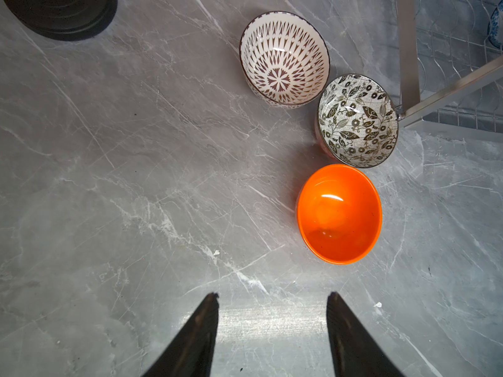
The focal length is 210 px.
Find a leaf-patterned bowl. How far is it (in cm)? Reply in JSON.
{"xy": [357, 119], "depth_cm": 31.8}
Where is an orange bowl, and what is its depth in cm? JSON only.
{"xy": [340, 216], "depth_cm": 29.0}
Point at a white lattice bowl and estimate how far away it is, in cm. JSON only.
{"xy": [284, 54], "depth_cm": 29.7}
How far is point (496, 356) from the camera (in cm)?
35.1
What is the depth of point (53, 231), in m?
0.235
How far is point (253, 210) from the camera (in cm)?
28.5
